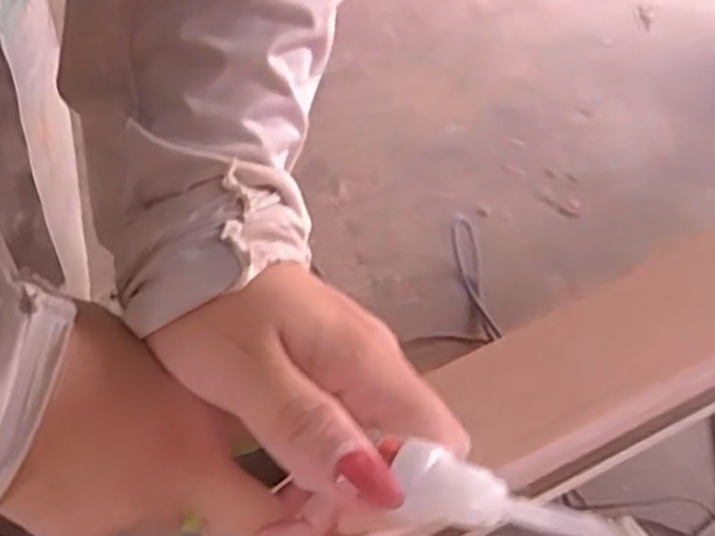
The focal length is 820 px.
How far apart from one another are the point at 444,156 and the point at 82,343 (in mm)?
1233

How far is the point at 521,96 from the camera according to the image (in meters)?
1.595

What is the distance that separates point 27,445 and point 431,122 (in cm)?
130.2

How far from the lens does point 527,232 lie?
1.395 m

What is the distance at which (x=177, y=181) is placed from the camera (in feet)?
0.861

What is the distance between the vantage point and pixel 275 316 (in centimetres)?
24.6

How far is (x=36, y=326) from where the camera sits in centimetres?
23.8

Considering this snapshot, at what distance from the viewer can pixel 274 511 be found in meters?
0.271

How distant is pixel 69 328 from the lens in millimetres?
243

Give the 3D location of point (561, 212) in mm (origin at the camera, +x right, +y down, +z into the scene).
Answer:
(307, -75, 1456)

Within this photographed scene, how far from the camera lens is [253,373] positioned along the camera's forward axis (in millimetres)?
238

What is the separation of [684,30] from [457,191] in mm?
706

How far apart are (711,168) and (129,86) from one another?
57.02 inches

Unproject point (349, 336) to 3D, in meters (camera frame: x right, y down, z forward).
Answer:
(-0.003, 0.021, 0.252)

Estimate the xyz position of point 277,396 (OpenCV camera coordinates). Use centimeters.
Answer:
(-2.4, 3.7, 23.5)

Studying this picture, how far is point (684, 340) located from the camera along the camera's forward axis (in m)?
0.512

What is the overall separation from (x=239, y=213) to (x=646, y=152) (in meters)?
1.416
